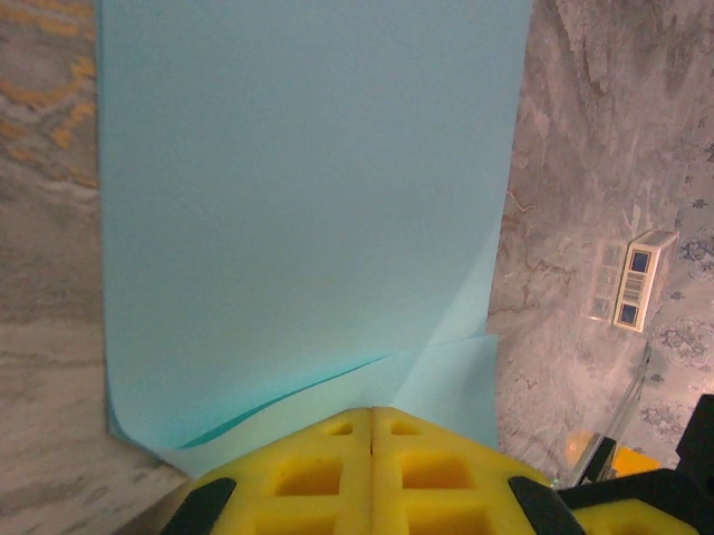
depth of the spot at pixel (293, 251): 0.07 m
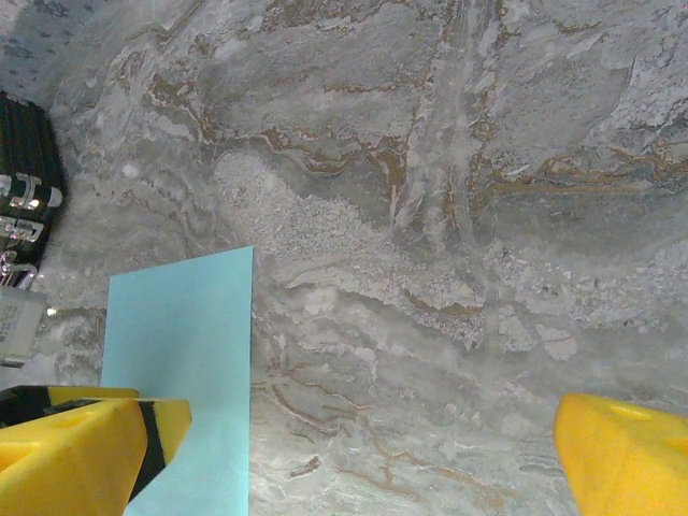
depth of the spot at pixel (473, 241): 0.20 m
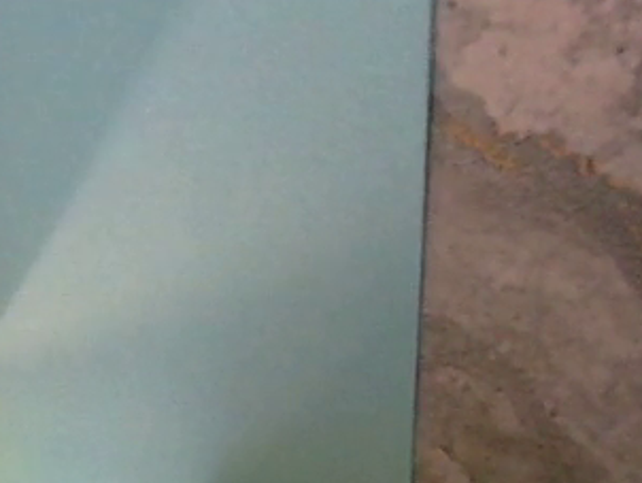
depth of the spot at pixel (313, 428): 0.08 m
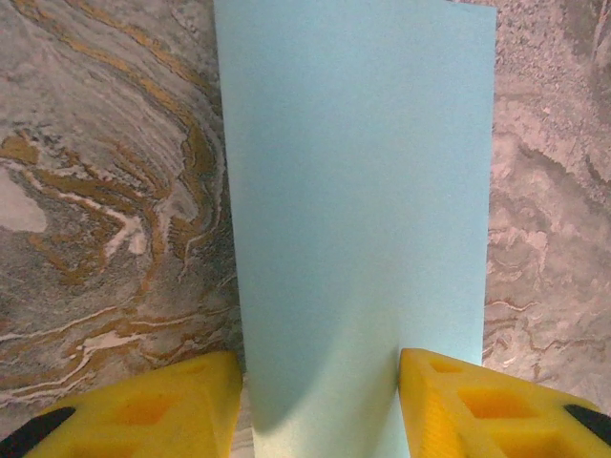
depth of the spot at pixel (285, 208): 0.08 m
